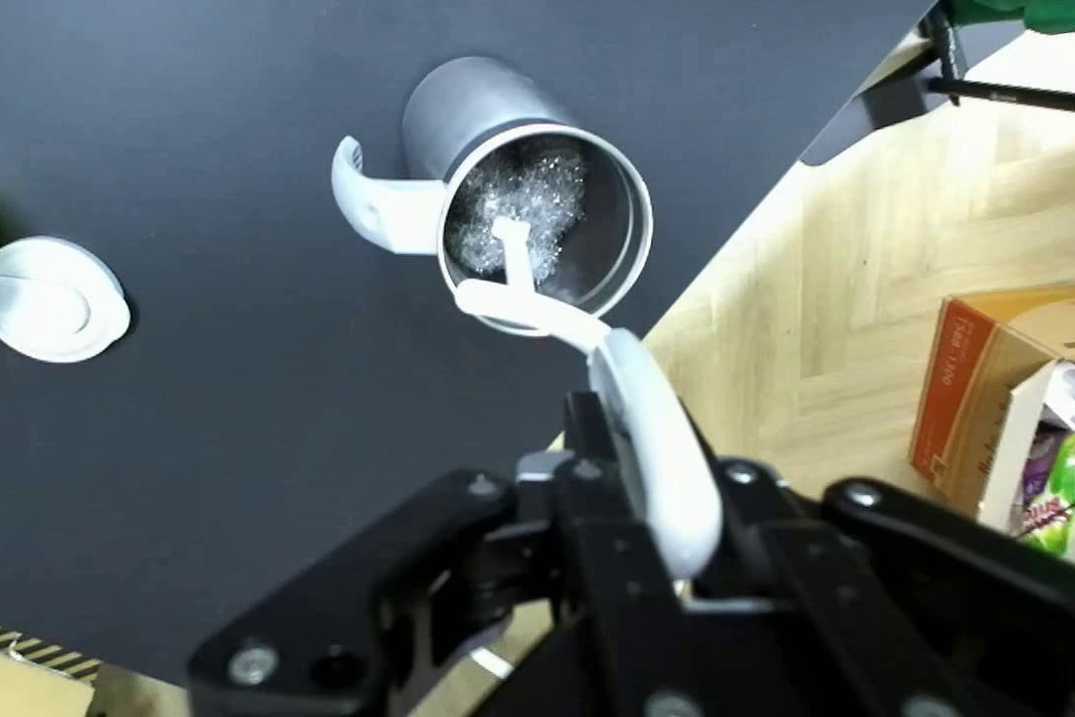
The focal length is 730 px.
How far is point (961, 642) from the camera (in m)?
0.10
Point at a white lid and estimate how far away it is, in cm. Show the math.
Location: (46, 292)
Endpoints: (2, 340), (99, 260)
Size in the image = sqrt((99 - 2)^2 + (340 - 260)^2) = 126 px
Real size ≈ 8.7 cm
Depth = focal length * real size / size in the image = 730 * 8.7 / 126 = 50.4 cm
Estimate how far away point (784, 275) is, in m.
1.41
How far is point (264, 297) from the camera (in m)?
0.51
